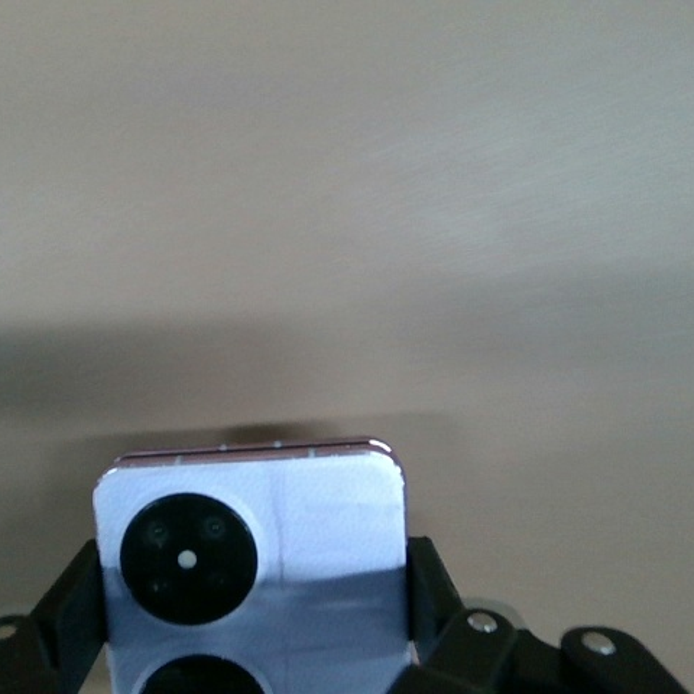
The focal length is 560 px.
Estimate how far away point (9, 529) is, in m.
0.185
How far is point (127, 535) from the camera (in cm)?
12.7
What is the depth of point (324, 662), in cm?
13.3
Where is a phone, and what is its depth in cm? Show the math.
Pixel: (253, 560)
Opposite edges: (103, 577), (405, 564)
Size in the image = sqrt((405 - 103)^2 + (577 - 564)^2) = 302 px
Physical size: about 7.1 cm
Depth = focal length * physical size / size in the image = 560 * 7.1 / 302 = 13.2 cm
